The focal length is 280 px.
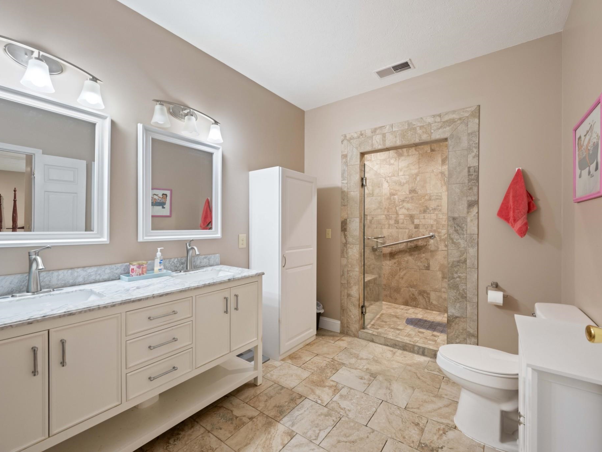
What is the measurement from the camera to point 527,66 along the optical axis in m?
2.12

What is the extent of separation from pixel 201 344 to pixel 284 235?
1.15 metres

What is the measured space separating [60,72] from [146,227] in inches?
39.0

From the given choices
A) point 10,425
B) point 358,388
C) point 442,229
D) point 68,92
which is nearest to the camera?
point 10,425

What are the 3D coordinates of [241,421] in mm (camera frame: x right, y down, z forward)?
(-363, 1205, 1729)

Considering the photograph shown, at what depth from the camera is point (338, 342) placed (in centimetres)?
289

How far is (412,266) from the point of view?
160 inches

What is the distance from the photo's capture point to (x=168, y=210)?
210 cm

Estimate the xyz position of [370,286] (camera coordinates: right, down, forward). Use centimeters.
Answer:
(82, 72, 326)

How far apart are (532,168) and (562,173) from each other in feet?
0.60

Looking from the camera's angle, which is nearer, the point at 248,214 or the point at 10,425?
the point at 10,425

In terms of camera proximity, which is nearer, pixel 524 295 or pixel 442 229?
pixel 524 295

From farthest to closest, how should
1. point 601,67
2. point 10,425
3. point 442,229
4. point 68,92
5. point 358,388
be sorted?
1. point 442,229
2. point 358,388
3. point 68,92
4. point 601,67
5. point 10,425

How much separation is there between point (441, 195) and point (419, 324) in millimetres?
1767

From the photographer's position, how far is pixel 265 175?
2595 mm

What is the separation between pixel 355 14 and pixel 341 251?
6.98ft

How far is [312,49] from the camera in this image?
2300mm

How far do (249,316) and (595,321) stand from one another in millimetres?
1991

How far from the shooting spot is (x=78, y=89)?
1.67 m

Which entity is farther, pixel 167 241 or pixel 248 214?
pixel 248 214

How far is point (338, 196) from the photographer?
315 cm

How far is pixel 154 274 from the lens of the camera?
189 centimetres

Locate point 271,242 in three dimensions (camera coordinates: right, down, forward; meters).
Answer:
(-0.27, 0.15, 2.57)
